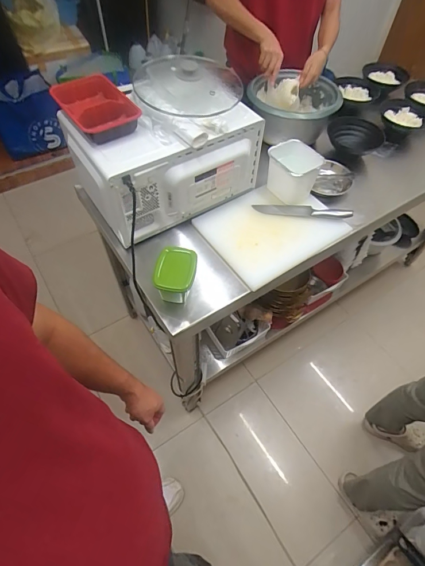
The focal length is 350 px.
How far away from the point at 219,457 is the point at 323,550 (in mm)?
450

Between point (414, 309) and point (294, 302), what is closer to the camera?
point (294, 302)

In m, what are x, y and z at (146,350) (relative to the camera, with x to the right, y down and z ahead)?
(-0.315, 0.323, 1.652)

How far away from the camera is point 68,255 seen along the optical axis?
221.2 cm

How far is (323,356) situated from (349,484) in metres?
0.53

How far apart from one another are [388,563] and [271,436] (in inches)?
20.16

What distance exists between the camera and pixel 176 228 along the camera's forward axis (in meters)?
0.95

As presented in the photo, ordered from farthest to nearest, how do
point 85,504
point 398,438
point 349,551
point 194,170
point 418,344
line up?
point 418,344 → point 398,438 → point 349,551 → point 194,170 → point 85,504

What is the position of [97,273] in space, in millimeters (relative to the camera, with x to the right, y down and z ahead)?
(-738, -61, 2226)

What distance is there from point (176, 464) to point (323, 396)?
656 mm

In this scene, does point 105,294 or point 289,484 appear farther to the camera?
point 105,294

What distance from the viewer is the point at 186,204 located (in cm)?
88.6

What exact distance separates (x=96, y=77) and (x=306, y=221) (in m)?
0.67

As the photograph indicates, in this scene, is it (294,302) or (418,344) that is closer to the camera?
(294,302)

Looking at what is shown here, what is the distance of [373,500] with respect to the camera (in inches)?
42.62

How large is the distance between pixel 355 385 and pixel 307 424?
0.27 m

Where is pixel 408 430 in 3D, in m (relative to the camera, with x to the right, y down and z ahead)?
(0.765, 0.575, 1.347)

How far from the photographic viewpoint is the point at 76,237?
2.21 metres

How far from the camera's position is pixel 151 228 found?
2.985ft

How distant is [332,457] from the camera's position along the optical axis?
4.389ft

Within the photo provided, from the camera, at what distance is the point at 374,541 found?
1174 mm

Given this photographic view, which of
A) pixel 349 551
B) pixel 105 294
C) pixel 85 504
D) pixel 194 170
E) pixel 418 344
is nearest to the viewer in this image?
pixel 85 504

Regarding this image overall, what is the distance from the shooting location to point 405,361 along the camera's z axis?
1.51m
